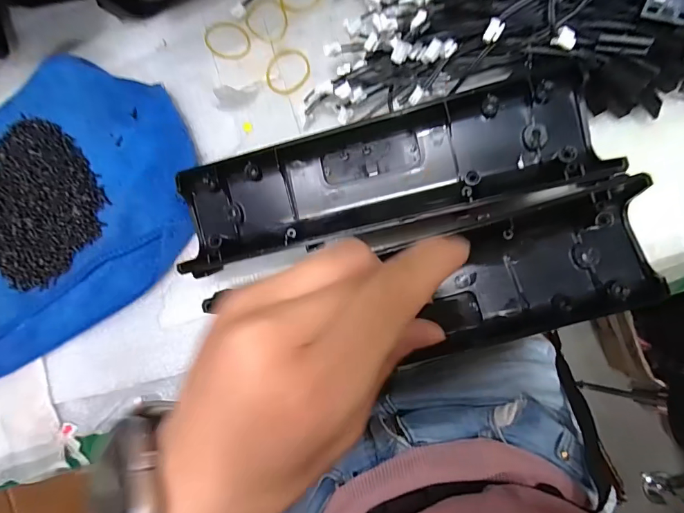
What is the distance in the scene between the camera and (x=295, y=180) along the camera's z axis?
0.25m

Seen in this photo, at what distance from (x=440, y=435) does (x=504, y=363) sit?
0.11m

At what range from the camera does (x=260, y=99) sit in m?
0.27

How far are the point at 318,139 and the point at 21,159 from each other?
0.684 ft

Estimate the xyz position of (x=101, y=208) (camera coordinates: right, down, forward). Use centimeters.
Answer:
(-16.9, -3.4, 28.0)

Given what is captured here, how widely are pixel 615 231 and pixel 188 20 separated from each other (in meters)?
0.31

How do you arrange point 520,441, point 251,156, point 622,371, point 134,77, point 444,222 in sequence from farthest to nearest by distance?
point 622,371, point 520,441, point 134,77, point 251,156, point 444,222

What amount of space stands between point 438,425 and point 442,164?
258 mm

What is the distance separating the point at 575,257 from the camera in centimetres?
23.0

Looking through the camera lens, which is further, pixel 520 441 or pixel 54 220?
pixel 520 441

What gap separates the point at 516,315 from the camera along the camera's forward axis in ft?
0.77

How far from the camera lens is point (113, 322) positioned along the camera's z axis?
0.904 ft

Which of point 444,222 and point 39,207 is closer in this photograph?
point 444,222

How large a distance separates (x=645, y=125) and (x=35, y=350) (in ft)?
1.39

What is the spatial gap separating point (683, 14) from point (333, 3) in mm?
193

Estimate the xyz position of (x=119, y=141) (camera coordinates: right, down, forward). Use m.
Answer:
(-0.156, -0.081, 0.280)

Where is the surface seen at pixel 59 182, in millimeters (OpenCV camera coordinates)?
(-196, -51, 276)

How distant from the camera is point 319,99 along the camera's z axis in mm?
259

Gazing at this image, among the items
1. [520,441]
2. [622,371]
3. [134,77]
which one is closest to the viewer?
[134,77]

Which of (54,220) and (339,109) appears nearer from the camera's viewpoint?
(339,109)

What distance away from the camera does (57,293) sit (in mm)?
284

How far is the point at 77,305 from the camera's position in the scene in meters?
0.28

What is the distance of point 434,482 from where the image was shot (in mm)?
323
